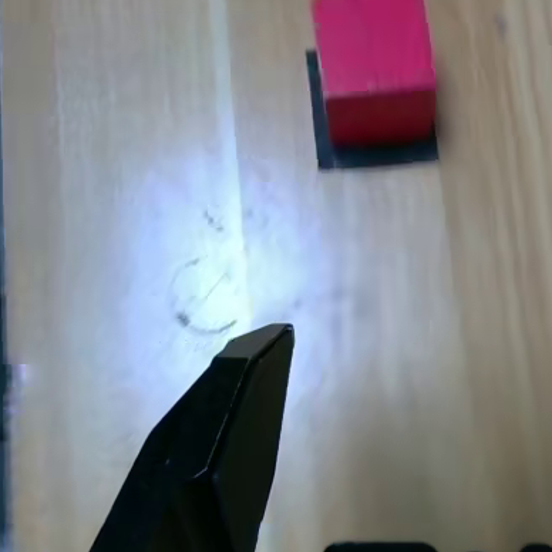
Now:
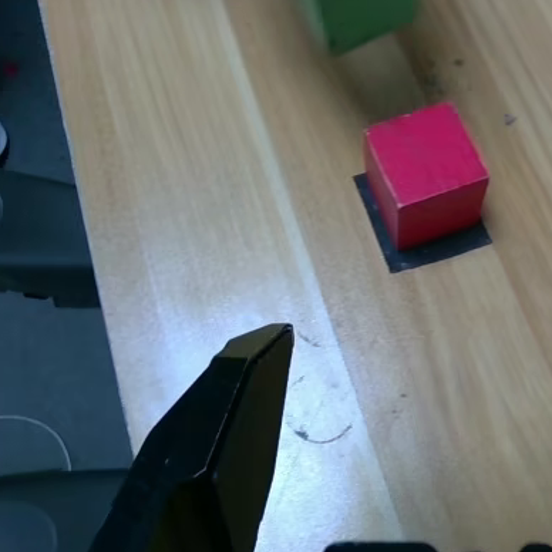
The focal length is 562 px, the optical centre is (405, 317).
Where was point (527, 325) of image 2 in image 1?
[449, 261]
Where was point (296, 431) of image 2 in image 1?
[177, 314]
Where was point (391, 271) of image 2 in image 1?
[321, 166]
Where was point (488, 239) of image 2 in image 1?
[436, 157]
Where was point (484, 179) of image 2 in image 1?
[429, 90]
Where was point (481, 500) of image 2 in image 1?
[348, 428]
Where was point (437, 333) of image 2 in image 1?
[351, 248]
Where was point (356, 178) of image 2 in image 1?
[308, 53]
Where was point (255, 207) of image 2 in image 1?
[190, 63]
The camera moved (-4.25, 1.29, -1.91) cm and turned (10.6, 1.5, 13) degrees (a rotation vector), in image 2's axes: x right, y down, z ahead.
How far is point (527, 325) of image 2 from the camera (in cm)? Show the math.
Same point in image 1: (449, 261)
Lens distortion: small
With the camera's turn undone = (449, 261) rotated by (-10.6, -1.5, -13) degrees = (432, 358)
Disparity in x = 432 - 527 = -95 px
Pixels from centre = 432 - 405 = 27 px
Depth = (focal length · move right - pixels from centre · move ahead) / disparity = (562 · (-4.25) - 27 · (-1.91)) / (-95) = (-2388.5 - (-51.57)) / (-95) = -2336.93 / (-95) = 24.6 cm
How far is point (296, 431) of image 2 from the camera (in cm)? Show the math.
Same point in image 1: (177, 314)
Lens distortion: small
With the camera's turn undone = (177, 314) rotated by (-10.6, -1.5, -13) degrees = (171, 474)
Disparity in x = 171 - 296 = -125 px
Pixels from centre = 171 - 405 = -234 px
Depth = (focal length · move right - pixels from centre · move ahead) / disparity = (562 · (-4.25) - (-234) · (-1.91)) / (-125) = (-2388.5 - 446.94) / (-125) = -2835.44 / (-125) = 22.7 cm
